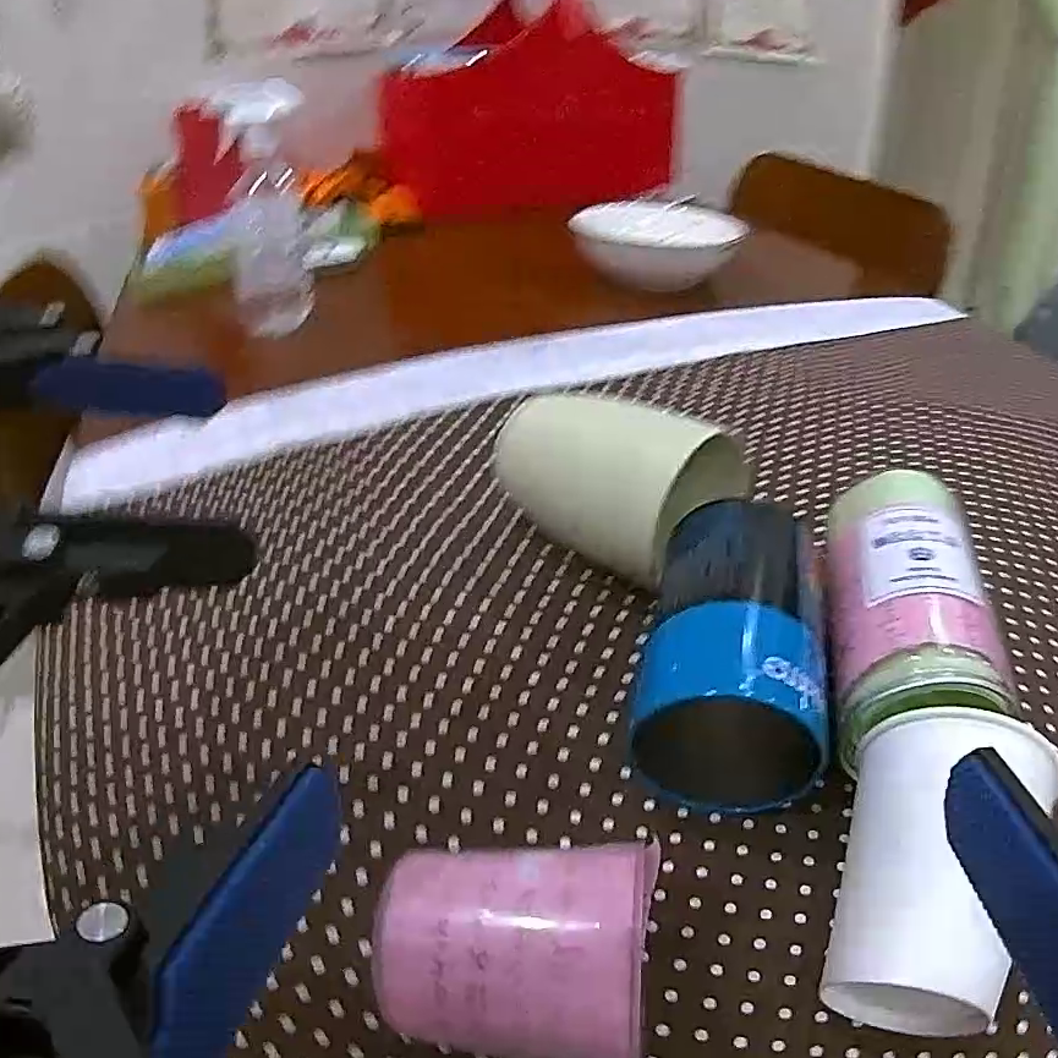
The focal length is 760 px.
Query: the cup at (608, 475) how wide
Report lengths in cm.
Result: 7.3 cm
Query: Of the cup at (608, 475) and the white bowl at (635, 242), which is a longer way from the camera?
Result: the white bowl
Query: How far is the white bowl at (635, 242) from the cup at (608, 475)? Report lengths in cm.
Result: 41.3 cm
